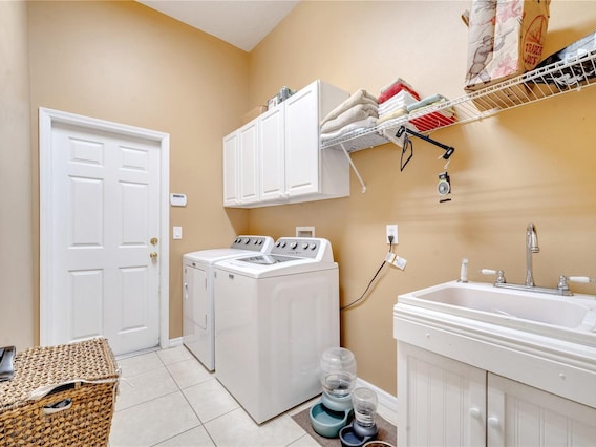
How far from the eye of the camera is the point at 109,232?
247cm

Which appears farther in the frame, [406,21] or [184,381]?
[184,381]

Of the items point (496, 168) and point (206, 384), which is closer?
point (496, 168)

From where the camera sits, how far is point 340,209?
7.08 feet

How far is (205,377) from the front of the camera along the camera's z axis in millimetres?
2154

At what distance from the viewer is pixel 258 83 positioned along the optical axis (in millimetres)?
3177

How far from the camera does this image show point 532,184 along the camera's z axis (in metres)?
1.24

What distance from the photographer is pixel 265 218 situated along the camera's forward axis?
9.86ft

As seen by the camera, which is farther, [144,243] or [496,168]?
[144,243]

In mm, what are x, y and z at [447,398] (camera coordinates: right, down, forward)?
(527, 616, 964)

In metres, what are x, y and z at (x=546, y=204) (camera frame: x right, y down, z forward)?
(1.09, -0.09, 1.21)

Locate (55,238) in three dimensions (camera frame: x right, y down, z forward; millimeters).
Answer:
(-1973, 123, 2218)

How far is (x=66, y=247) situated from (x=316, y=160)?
2.19 m

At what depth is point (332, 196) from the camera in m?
2.11

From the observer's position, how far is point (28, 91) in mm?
2081

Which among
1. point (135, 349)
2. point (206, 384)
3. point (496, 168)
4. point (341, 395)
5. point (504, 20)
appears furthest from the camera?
point (135, 349)

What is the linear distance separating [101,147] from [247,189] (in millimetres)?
1338

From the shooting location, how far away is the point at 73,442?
87 centimetres

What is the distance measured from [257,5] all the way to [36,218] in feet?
8.81

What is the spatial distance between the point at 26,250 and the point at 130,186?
0.97 meters

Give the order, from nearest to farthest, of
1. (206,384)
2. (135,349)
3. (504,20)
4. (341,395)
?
(504,20) < (341,395) < (206,384) < (135,349)

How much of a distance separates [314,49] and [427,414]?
2681mm

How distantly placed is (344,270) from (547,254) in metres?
1.19
